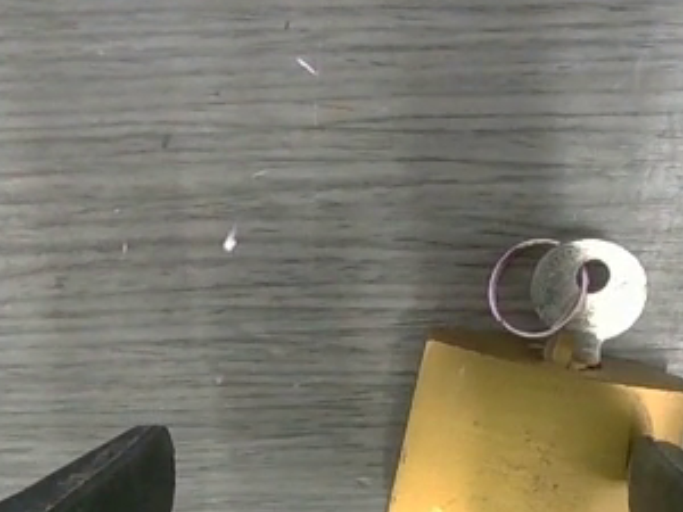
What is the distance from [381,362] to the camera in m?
0.164

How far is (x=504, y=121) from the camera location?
154 mm

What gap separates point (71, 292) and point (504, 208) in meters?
0.079

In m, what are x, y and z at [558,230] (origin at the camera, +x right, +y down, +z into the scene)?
(0.038, -0.004, 0.156)

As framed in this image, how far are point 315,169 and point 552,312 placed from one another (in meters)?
0.049

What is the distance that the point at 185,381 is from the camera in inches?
6.59

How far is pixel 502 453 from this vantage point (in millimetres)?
145

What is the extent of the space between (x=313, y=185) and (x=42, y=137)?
0.156 ft

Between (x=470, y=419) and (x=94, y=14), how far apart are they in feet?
0.302

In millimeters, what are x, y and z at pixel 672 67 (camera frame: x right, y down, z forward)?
(56, -32, 150)

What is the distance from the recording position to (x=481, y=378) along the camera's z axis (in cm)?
14.4

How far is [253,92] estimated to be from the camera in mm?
157

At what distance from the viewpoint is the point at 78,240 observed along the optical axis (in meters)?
0.164

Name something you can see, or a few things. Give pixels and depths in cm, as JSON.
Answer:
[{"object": "padlock", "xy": [529, 463], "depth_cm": 14.4}]

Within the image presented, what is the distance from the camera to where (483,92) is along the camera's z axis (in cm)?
15.3
